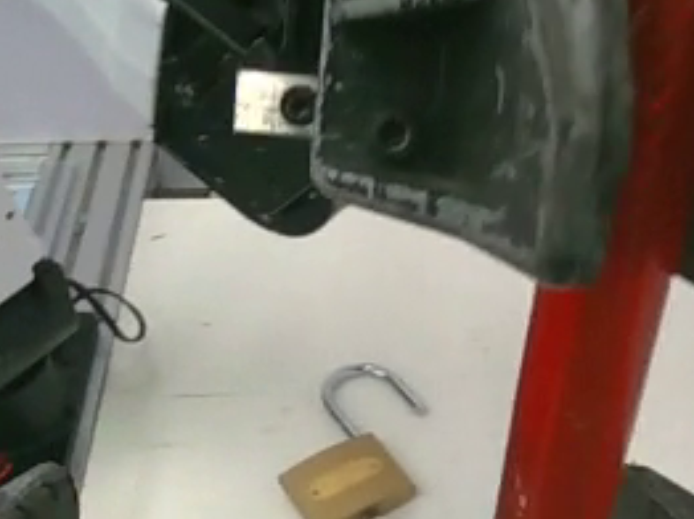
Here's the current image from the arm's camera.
The brass padlock near (348,485) and the spot at (592,157) sit about 0.546 m from each other.
The depth of the spot at (96,22) is 0.298 m.
Of the spot at (104,255) and the spot at (276,477), the more remote from the camera is the spot at (104,255).
The brass padlock near (348,485) lies at roughly 0.598 m from the camera.
Measured from the camera, the spot at (546,390) is 0.109 m away.
The spot at (618,19) lies at roughly 0.076 m from the camera.
